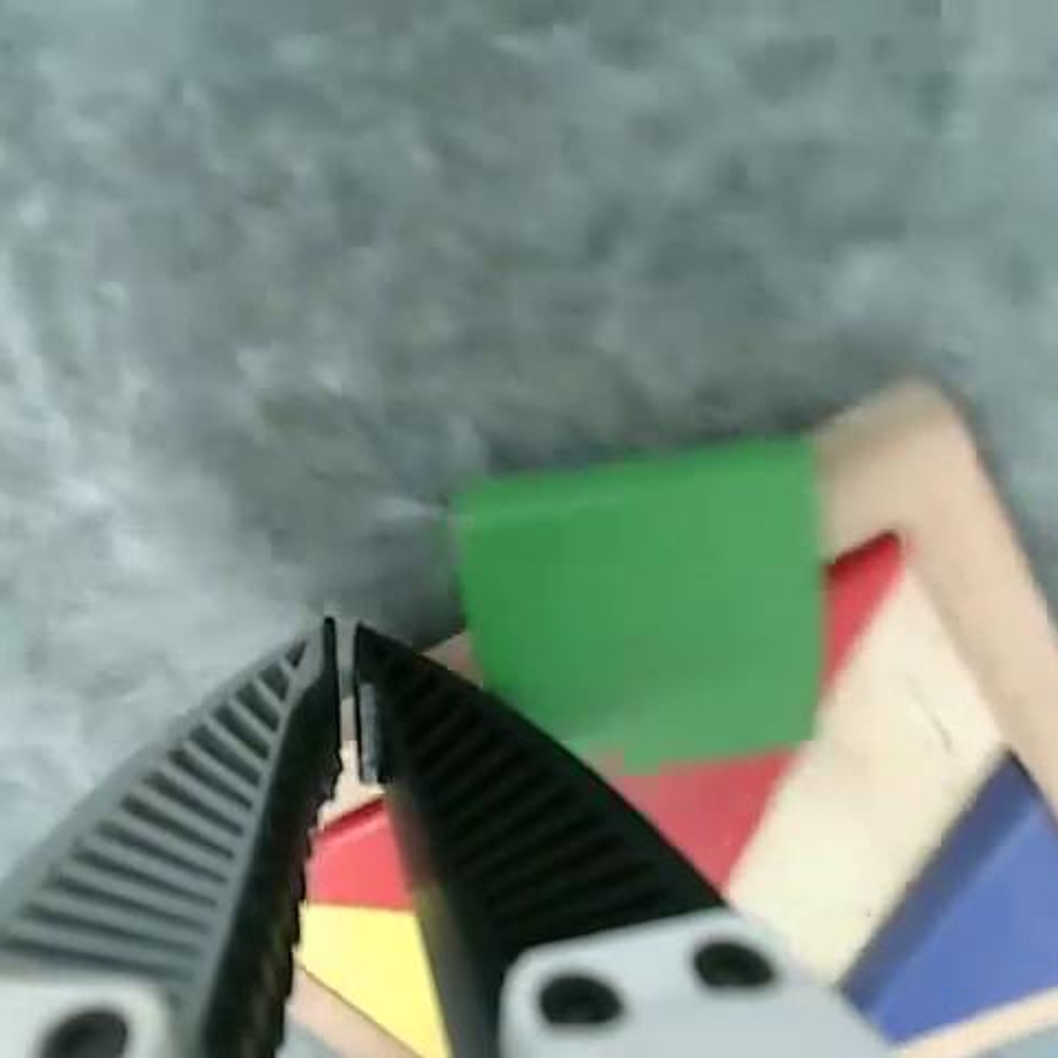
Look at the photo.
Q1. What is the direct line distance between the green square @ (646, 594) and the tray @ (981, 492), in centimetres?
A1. Looks like 3.9 cm.

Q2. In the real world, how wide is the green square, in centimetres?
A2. 3.9 cm, roughly.

